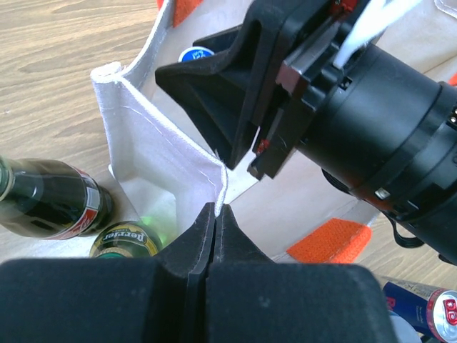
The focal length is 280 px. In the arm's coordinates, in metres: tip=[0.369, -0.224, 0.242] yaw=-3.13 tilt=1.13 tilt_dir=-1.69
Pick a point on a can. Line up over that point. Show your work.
Can: at (427, 306)
Where the gripper would land: (180, 229)
Gap right in the image ≈ 0.247 m
Gap up in the image ≈ -0.082 m
Image right, in the arm's axes = (cos(yaw), sin(yaw)) = (cos(-3.13), sin(-3.13)) = (-1.000, -0.012)
Image up, in the arm's axes = (-sin(yaw), cos(yaw)) = (0.012, -1.000)
Move = gap right × image right + gap up × image up = 0.247 × (-1.000, -0.012) + (-0.082) × (0.012, -1.000) = (-0.248, 0.079) m
New position = tip + move = (0.369, -0.224) + (-0.248, 0.079) = (0.121, -0.145) m
Distance to move = √((-0.248)² + 0.079²) = 0.260 m
Lined up before the move (within 0.02 m)? 0.260 ≥ 0.02, so no
